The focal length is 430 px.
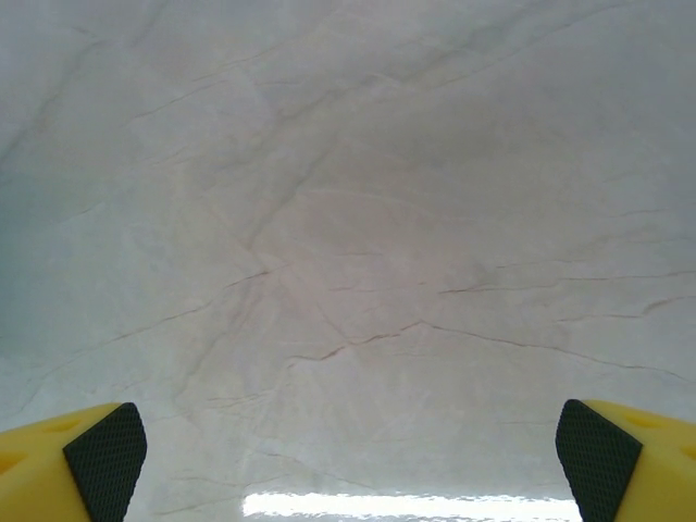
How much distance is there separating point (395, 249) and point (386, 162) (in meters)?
0.04

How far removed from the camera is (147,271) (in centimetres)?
24.2

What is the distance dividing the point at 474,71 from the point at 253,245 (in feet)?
0.45

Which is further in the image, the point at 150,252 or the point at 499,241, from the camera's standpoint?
the point at 150,252

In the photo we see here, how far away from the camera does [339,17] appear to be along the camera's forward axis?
21.8cm

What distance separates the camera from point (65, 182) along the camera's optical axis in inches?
10.36

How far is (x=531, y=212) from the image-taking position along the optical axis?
18.7 centimetres

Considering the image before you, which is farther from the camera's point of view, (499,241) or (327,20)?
(327,20)

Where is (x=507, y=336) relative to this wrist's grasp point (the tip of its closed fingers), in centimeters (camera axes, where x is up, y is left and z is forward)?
(0.3, -7.1, 9.4)

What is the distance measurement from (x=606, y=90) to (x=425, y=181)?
8.4 cm

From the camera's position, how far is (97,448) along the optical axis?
0.256 feet

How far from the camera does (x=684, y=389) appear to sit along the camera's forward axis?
0.17 m

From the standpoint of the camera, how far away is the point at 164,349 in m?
0.24

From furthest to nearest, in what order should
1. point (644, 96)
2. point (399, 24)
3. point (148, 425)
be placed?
point (148, 425) → point (399, 24) → point (644, 96)

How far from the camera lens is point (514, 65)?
0.19 meters

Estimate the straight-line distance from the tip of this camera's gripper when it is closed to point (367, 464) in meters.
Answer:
0.12

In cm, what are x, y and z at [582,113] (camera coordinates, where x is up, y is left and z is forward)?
(6.4, -10.4, 18.3)

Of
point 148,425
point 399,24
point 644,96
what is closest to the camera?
point 644,96

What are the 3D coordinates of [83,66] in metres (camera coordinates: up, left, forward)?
(0.122, 0.162, 0.264)

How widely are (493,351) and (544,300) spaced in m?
0.03

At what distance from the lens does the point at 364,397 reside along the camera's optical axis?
0.665 feet

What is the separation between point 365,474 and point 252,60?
0.22 meters

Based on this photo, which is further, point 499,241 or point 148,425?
point 148,425

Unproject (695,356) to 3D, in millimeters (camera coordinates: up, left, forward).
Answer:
(-37, -139, 167)

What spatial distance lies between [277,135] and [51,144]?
0.16m

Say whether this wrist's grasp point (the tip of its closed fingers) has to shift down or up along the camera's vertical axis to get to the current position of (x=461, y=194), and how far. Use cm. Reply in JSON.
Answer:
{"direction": "up", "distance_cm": 6.6}

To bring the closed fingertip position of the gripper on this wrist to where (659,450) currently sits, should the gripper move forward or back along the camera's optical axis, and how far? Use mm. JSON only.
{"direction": "back", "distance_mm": 27}
